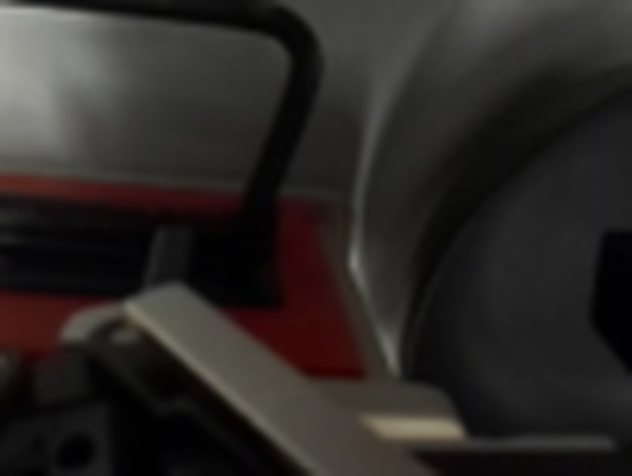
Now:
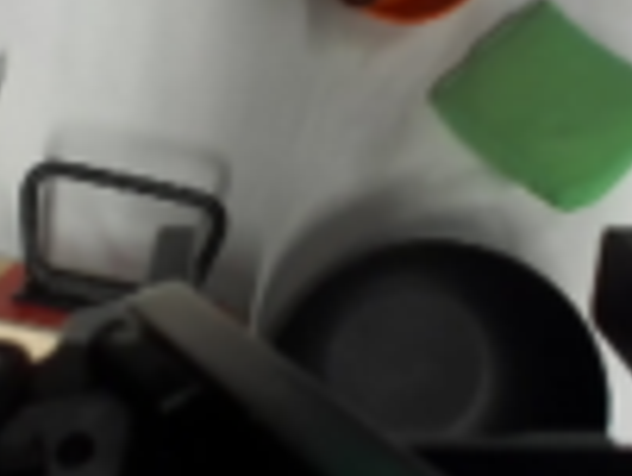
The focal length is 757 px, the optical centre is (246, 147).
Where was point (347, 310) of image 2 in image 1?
[518, 187]
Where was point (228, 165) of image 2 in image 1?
out of view
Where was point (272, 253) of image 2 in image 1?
[381, 101]
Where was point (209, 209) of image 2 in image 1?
[265, 31]
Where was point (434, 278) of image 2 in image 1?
out of view
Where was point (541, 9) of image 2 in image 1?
out of view
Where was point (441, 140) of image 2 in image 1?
out of view
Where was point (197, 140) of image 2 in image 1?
out of view
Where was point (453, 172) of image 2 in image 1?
out of view
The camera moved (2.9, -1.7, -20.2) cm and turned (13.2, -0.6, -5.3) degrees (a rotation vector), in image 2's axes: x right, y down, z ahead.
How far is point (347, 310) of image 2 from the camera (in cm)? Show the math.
Same point in image 1: (518, 187)
Lens distortion: small
With the camera's turn undone = (518, 187) rotated by (-13.2, 0.6, 5.3) degrees = (526, 395)
Parallax in x = 526 − 347 = 179 px
Pixels from centre = 526 − 246 = 280 px
Depth = (focal length × move right − pixels from centre × move ahead) ÷ parallax = (757 × 2.9 − 280 × (-20.2)) ÷ 179 = (2195.3 − (-5656)) ÷ 179 = 7851.3 ÷ 179 = 43.9 cm
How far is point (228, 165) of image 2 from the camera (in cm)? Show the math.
Same point in image 1: out of view, so can't triangulate
Depth ≈ 43.5 cm
